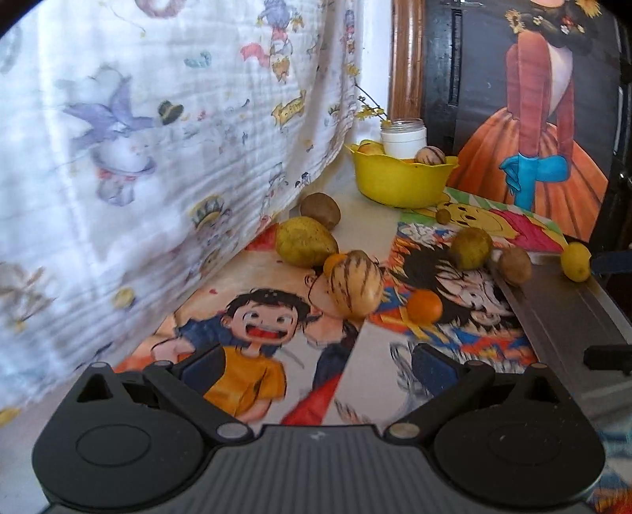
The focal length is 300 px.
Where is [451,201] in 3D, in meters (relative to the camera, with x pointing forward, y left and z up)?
(0.566, -0.285, 0.156)

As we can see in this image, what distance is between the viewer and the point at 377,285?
240 mm

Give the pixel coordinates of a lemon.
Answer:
(576, 261)

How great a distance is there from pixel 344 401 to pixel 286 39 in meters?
0.29

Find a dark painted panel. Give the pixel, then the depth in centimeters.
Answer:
(533, 99), 56.3 centimeters

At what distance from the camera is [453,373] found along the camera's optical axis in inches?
3.74

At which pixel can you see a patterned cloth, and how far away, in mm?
(158,138), 129 mm

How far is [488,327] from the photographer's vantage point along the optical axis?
0.826ft

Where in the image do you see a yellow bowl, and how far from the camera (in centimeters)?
(398,181), 44.9 centimeters

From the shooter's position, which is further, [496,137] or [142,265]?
[496,137]

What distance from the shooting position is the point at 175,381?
0.08m

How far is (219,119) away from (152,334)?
6.88 inches

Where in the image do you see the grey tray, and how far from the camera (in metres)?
[565,316], 0.257 metres

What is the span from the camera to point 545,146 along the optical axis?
62.0 cm

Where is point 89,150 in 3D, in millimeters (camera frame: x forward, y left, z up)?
(95, 105, 57)

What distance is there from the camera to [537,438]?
43mm

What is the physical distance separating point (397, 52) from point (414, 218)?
389mm

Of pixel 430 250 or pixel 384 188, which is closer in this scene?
pixel 430 250

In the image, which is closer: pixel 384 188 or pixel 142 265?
pixel 142 265

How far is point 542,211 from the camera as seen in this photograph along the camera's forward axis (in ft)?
2.38

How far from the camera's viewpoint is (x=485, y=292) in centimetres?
30.0

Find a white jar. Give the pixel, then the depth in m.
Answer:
[403, 137], 0.434 m

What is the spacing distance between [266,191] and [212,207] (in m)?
0.08
